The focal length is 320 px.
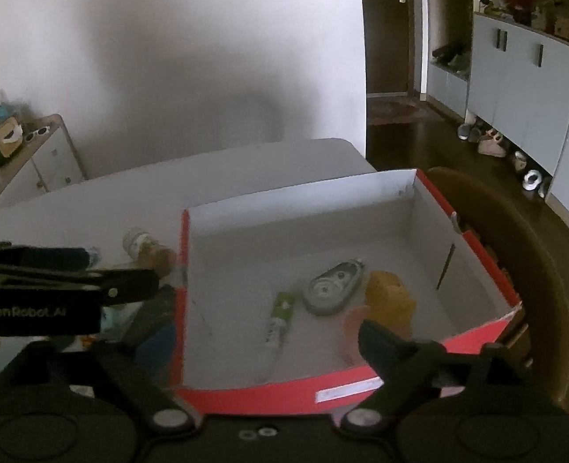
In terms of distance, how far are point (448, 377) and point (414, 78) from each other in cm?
316.5

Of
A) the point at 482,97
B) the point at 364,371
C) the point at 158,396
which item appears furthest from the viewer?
the point at 482,97

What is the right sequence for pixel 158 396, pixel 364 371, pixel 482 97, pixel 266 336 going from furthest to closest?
pixel 482 97
pixel 266 336
pixel 364 371
pixel 158 396

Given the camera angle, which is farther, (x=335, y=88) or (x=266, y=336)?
(x=335, y=88)

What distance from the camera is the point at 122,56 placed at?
0.986 meters

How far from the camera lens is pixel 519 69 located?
1.438 meters

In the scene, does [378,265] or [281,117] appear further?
[281,117]

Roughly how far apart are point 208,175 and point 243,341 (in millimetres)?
356

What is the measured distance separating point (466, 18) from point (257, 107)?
230.5 cm

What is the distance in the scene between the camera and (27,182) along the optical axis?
2.696ft

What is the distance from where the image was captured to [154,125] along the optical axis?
1.194m

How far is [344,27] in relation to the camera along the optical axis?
3.465ft

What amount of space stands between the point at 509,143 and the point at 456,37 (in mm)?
1161

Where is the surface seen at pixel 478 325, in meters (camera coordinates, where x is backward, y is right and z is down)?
(-0.262, 0.184, 0.085)

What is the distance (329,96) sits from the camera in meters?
1.242

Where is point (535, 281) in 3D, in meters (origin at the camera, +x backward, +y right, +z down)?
(-0.333, 0.329, 0.059)

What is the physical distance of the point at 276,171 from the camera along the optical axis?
1.897 feet

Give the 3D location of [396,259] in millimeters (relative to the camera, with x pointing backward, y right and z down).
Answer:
(-394, 139, 34)

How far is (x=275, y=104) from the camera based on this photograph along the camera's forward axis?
1.234 meters

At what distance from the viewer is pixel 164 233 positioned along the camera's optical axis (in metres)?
0.483

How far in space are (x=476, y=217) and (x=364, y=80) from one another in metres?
0.959

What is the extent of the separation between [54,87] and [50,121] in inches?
5.63

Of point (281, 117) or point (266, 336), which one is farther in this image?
point (281, 117)
